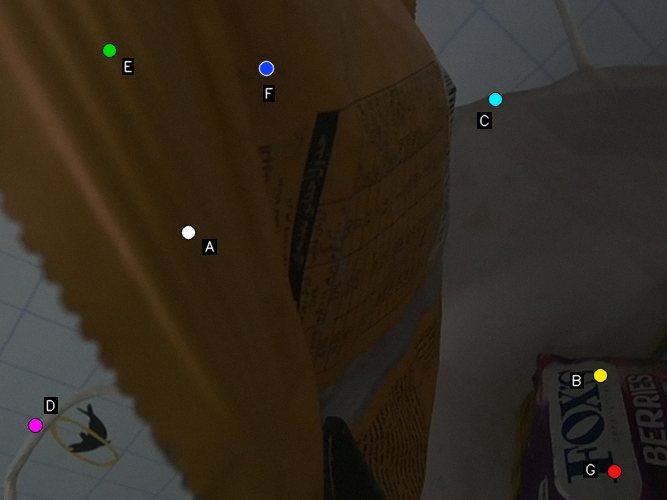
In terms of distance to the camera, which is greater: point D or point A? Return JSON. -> {"value": "point D"}
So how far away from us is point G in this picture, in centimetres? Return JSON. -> {"value_cm": 22.1}
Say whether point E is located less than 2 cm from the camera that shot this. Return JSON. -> {"value": false}
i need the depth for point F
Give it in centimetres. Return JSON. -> {"value_cm": 8.0}
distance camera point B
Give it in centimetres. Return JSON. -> {"value_cm": 27.2}
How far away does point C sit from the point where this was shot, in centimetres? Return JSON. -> {"value_cm": 20.9}
